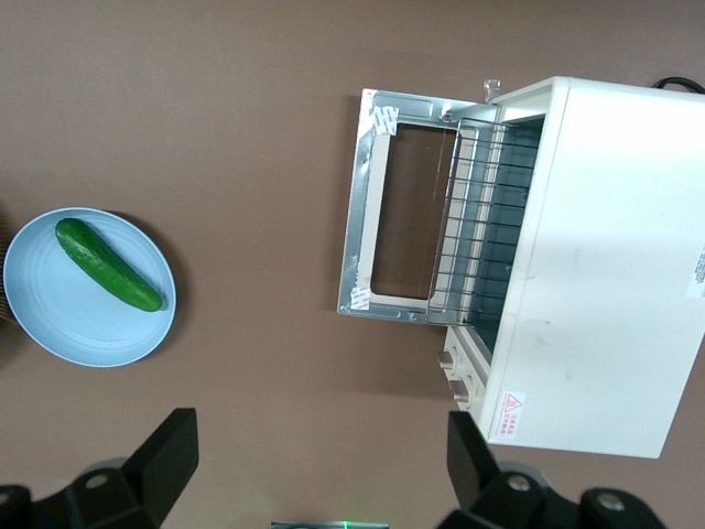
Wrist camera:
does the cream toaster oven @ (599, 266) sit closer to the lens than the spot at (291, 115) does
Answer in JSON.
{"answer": true}
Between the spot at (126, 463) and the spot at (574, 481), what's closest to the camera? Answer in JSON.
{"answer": "spot at (126, 463)"}
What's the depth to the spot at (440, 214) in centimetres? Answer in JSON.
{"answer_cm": 58.5}
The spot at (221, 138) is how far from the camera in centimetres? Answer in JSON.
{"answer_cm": 54.3}
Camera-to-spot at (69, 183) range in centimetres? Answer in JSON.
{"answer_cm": 54.9}
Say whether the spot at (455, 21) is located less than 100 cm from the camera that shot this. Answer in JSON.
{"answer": true}
